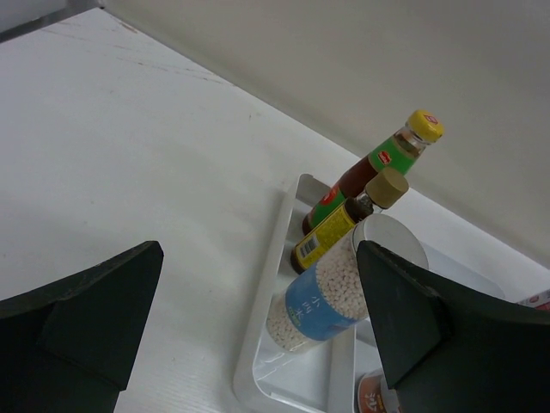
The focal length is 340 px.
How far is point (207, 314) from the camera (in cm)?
30.2
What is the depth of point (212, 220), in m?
0.369
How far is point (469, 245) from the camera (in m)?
0.597
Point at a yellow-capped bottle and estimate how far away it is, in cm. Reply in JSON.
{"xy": [400, 151], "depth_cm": 31.3}
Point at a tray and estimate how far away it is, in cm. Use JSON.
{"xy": [315, 383], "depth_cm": 30.6}
